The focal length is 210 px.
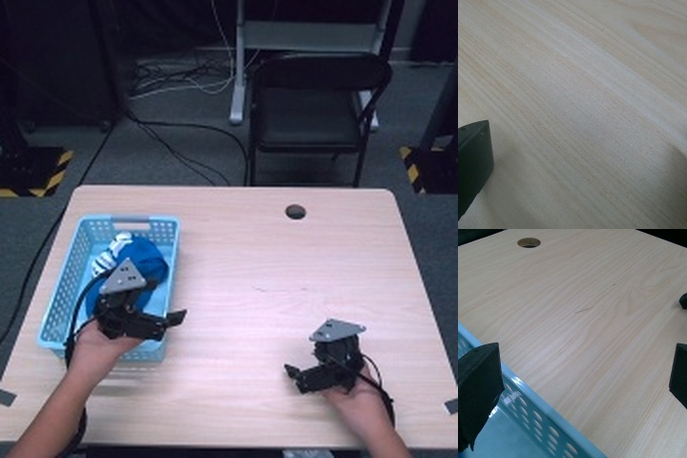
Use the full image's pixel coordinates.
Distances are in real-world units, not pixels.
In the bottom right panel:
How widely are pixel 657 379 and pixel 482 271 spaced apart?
1.093 feet

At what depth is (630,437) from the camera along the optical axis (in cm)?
20.2

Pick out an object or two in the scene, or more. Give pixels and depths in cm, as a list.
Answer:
- basket wall (529, 415): 15.4 cm

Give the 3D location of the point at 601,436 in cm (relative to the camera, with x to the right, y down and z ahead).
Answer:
(2.8, 9.0, 20.1)

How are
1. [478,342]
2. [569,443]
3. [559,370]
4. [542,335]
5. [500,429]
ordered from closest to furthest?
[569,443] → [478,342] → [500,429] → [559,370] → [542,335]

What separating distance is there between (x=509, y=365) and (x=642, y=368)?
0.527ft

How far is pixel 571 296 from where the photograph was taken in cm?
33.7

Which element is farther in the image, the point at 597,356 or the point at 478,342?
the point at 597,356

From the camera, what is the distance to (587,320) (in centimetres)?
30.4

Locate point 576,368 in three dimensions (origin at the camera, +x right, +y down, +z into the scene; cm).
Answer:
(0.5, 3.0, 24.8)

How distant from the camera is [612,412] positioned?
0.217 m

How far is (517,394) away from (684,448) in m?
0.170

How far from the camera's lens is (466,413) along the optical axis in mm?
65

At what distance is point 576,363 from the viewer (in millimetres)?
253

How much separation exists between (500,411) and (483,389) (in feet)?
0.474

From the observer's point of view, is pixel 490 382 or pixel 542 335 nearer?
pixel 490 382

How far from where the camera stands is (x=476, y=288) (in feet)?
1.089

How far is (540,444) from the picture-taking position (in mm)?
179
